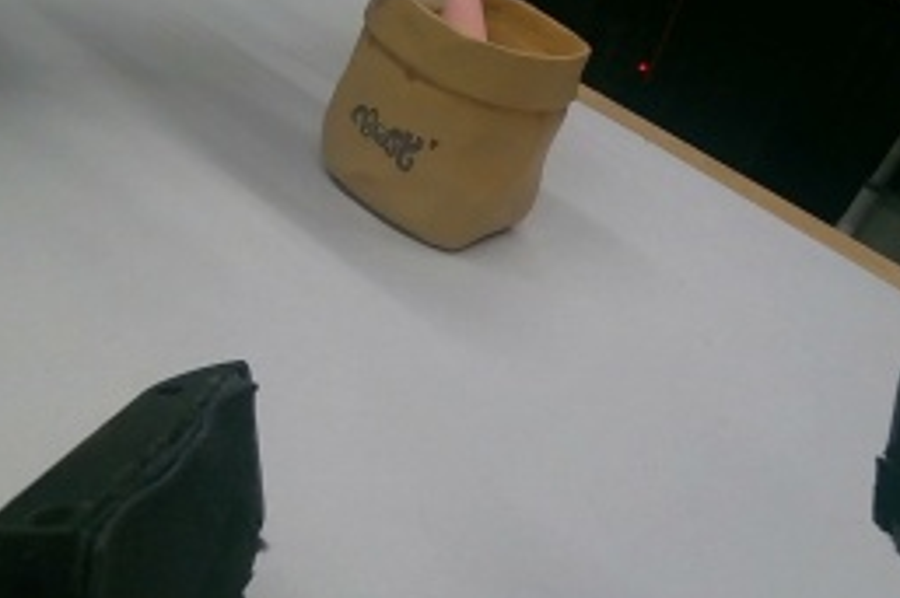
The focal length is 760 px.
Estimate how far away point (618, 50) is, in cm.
181.2
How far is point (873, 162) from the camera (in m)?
1.55
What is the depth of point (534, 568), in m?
0.18
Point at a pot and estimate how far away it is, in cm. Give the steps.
Pixel: (450, 120)
Endpoints: (345, 70), (547, 151)
Span in pixels = sqrt((547 - 345)^2 + (151 - 70)^2) = 218 px
Physical span: about 7.7 cm
Distance = focal length * physical span / span in pixels = 760 * 7.7 / 218 = 26.8 cm
